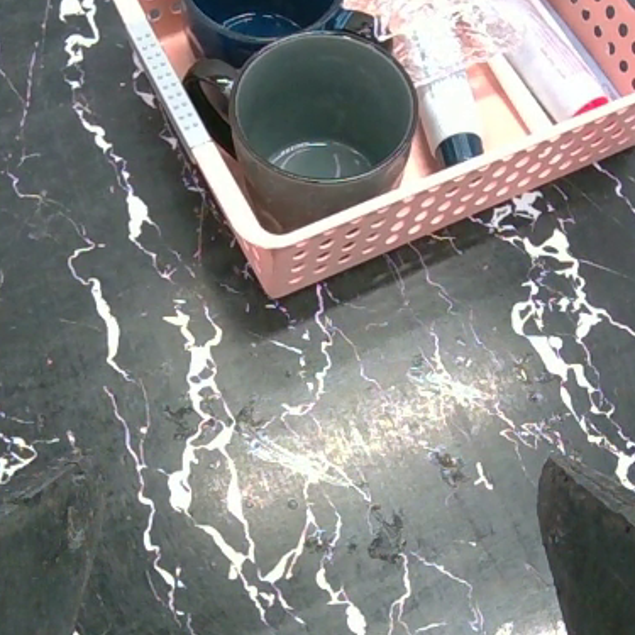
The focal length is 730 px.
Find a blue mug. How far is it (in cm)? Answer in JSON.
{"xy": [251, 5], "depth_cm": 43.4}
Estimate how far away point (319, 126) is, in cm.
40.9
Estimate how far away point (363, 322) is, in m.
0.416
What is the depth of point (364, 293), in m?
0.421
